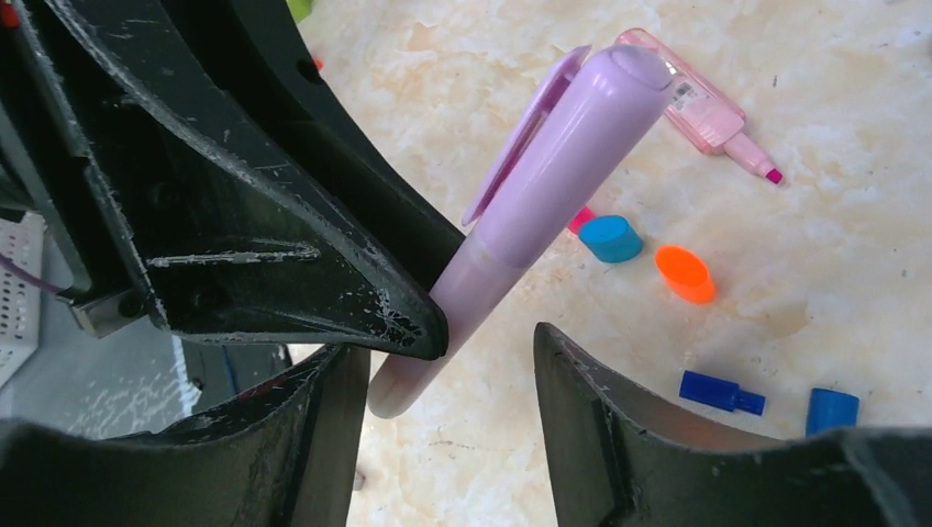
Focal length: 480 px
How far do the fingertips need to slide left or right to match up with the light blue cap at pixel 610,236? 7.6 centimetres to the right
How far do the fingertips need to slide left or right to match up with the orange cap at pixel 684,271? 10.3 centimetres to the right
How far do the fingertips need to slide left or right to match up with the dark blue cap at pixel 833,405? 14.9 centimetres to the right
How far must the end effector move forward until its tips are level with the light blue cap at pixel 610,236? 8.3 centimetres
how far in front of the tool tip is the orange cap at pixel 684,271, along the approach 5.6 centimetres
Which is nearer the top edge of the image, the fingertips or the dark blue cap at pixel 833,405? the fingertips
